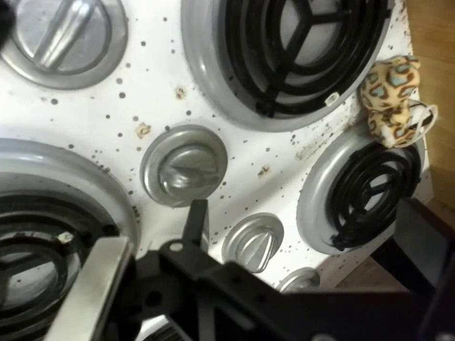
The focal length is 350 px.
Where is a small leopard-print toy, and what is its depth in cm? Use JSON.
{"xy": [392, 99], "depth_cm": 21.5}
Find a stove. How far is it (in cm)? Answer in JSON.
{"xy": [244, 156], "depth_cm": 22.1}
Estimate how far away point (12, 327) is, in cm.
18.2
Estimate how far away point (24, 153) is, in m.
0.151
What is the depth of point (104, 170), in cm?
17.9
